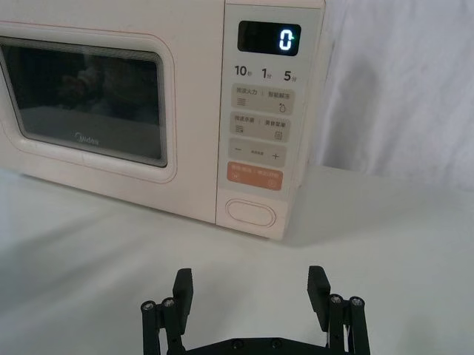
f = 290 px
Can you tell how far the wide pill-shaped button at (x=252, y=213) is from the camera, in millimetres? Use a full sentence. The wide pill-shaped button at (x=252, y=213) is at a depth of 322 millimetres.
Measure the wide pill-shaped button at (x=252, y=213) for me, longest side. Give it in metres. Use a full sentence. A ruler laid along the wide pill-shaped button at (x=252, y=213) would read about 0.057 metres.
